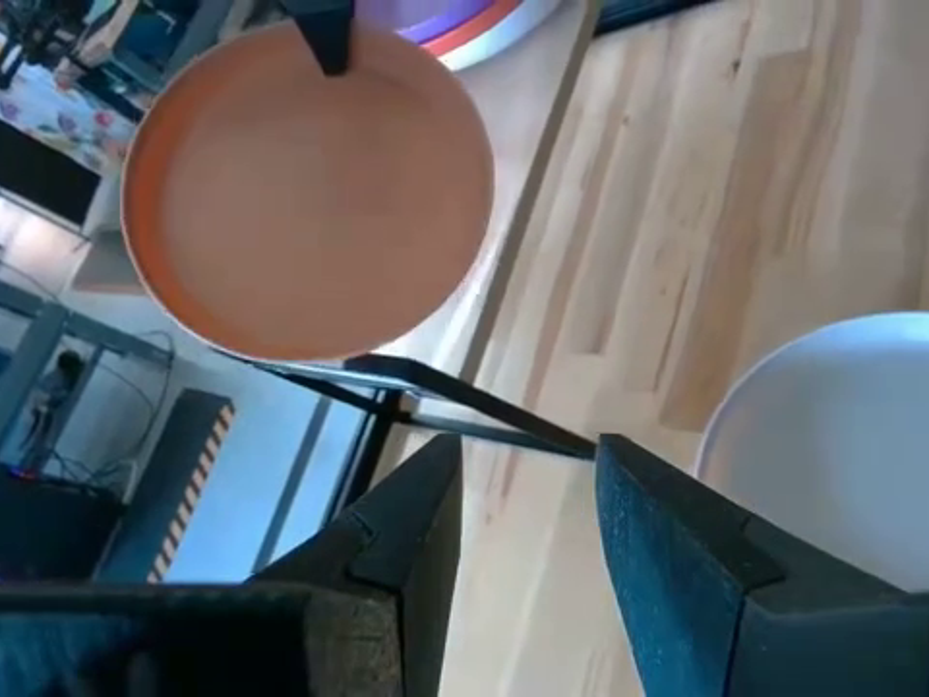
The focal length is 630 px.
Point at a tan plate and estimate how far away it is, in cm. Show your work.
Location: (310, 177)
Edges: (124, 191), (492, 191)
Apparent size = 492 - 124 = 368 px
Real size: about 18.3 cm
Depth = focal length * real size / apparent size = 630 * 18.3 / 368 = 31.3 cm
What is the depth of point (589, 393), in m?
0.434
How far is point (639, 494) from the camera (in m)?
0.083
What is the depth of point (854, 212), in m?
0.371
